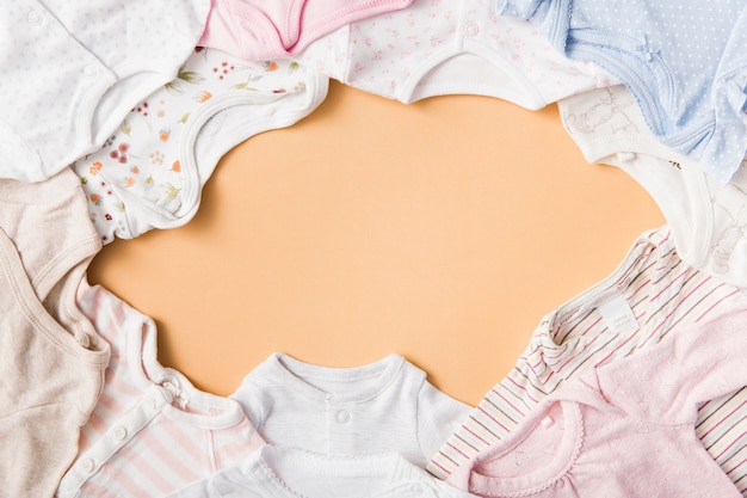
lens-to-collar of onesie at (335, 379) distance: 988 mm.
